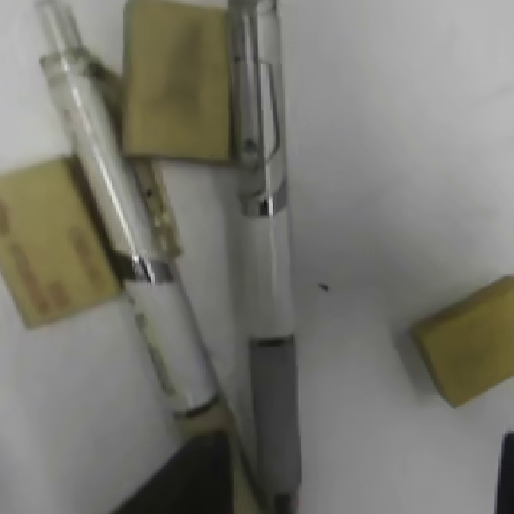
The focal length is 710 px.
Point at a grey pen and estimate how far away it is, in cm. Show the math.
Location: (266, 156)
Edge pixels: (245, 257), (290, 255)
Apparent size = √((290 − 245)² + (257 − 255)²) = 45 px
Real size ≈ 1.1 cm
Depth = focal length × real size / apparent size = 710 × 1.1 / 45 = 17.4 cm
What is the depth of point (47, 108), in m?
0.159
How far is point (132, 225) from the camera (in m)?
0.164
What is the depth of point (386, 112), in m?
0.176
